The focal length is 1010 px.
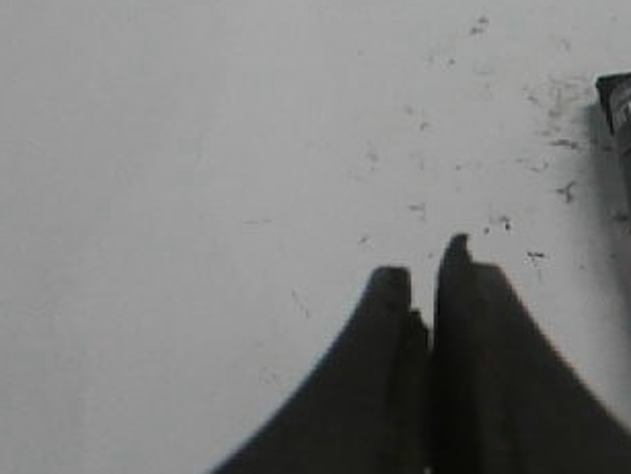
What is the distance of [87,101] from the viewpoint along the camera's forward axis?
0.37 meters

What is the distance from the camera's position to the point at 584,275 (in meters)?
0.33

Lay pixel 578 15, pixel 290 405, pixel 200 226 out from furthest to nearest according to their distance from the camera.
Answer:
pixel 200 226 > pixel 578 15 > pixel 290 405

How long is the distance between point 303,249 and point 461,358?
244mm

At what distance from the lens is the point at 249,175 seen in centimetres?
35.5

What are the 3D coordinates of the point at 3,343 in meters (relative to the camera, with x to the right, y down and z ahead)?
(-0.106, 0.035, 0.374)

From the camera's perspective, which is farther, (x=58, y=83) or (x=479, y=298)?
(x=58, y=83)

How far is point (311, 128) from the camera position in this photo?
1.150ft

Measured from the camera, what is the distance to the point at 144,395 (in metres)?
0.36

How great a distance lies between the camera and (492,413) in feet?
0.29

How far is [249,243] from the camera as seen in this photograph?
0.35 m

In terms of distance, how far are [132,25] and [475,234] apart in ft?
0.48

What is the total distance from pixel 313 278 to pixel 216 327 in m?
0.04

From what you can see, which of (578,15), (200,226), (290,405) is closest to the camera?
(290,405)

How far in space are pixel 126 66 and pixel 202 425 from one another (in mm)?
128

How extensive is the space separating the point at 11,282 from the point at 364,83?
0.14 meters

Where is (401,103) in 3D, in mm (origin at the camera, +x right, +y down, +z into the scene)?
(29, -46, 343)

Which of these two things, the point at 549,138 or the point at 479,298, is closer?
the point at 479,298

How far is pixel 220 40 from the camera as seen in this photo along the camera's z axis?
1.183 feet

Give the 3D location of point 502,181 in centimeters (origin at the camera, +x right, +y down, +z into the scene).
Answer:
(6.2, -1.8, 33.4)

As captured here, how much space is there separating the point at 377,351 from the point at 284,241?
0.813 feet

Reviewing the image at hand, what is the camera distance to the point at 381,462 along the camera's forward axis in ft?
0.26

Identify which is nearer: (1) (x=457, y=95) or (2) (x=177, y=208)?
(1) (x=457, y=95)
